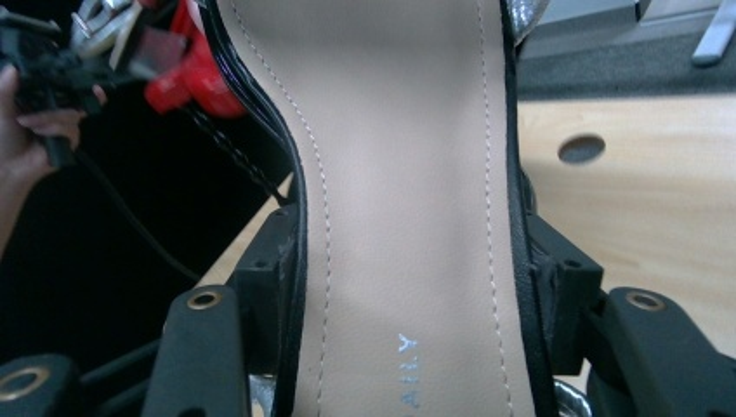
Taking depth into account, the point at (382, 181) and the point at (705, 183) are 397mm apart.
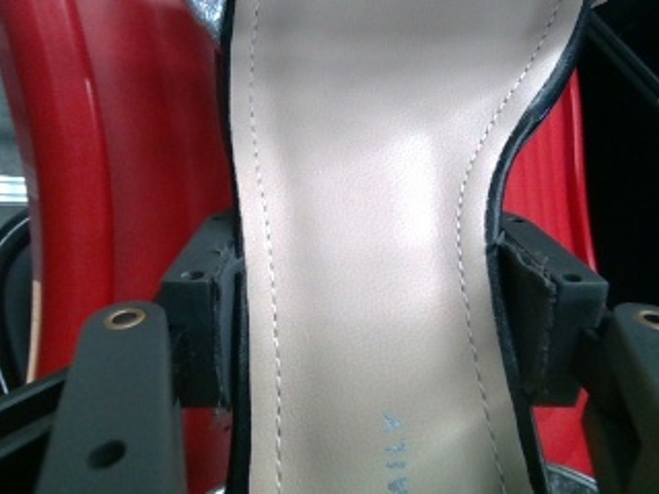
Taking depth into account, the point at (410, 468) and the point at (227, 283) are 45mm apart.
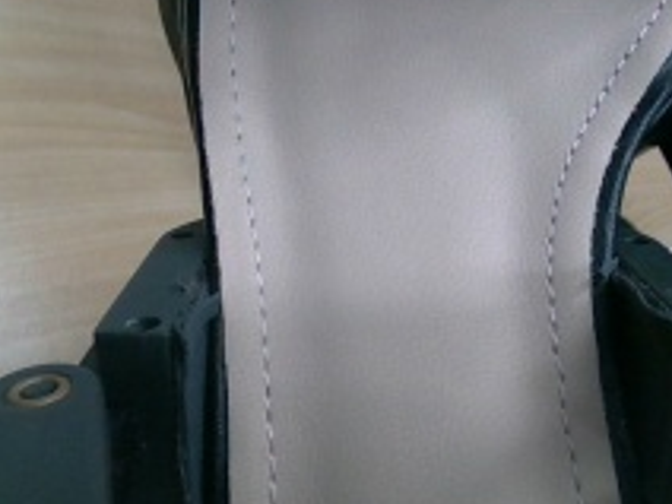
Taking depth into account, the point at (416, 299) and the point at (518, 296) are 13mm apart.
